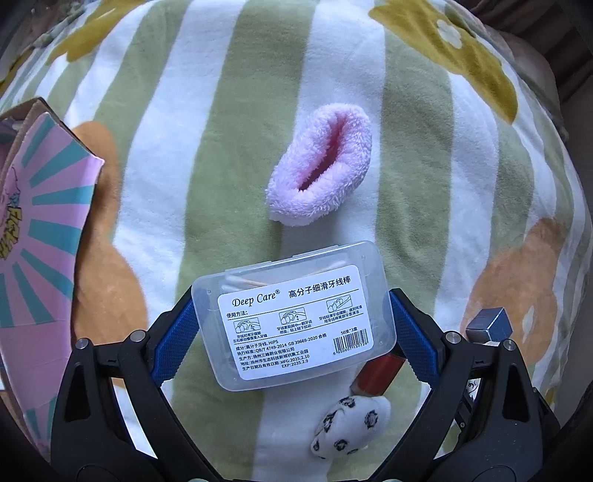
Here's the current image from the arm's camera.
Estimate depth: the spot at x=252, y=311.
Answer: Maybe 0.09 metres.
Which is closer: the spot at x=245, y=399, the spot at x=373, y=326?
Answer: The spot at x=373, y=326 is closer.
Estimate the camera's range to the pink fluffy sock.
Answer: 0.12 metres from the camera.
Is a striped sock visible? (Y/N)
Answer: N
